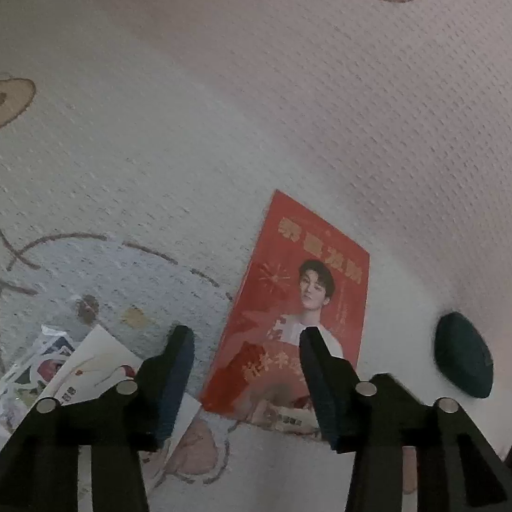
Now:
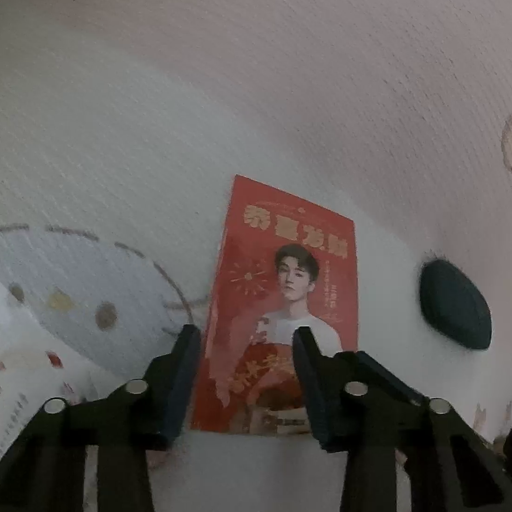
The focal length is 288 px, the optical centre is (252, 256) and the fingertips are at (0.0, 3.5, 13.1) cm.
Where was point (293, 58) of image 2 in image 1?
[347, 107]
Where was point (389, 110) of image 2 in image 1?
[426, 168]
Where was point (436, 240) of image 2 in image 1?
[454, 294]
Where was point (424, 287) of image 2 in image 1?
[439, 334]
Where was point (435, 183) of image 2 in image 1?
[460, 241]
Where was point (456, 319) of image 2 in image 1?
[464, 367]
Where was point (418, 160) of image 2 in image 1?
[446, 217]
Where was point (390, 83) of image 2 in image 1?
[430, 144]
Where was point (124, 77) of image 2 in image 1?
[194, 98]
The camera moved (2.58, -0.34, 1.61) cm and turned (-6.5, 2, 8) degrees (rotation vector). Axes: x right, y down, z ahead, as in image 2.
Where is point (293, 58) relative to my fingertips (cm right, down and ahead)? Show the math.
Match in image 1: (347, 107)
Lens distortion: too large to triangulate
Estimated depth: about 19.7 cm
Right of the camera: about 3.4 cm
Down from the camera: about -16.5 cm
From the fingertips = (right, down, depth) - fingertips = (3.4, -16.5, 19.7) - (0.0, 3.5, 13.1) = (3.4, -20.0, 6.6) cm
If I closed now, would that point be between the fingertips? no
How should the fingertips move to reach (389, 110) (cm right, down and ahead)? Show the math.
Match in image 1: (426, 168)
Lens distortion: too large to triangulate
Estimated depth: about 20.7 cm
Right of the camera: about 12.0 cm
Down from the camera: about -12.8 cm
From the fingertips = (right, down, depth) - fingertips = (12.0, -12.8, 20.7) - (0.0, 3.5, 13.1) = (12.0, -16.3, 7.6) cm
If I closed now, would that point be between the fingertips? no
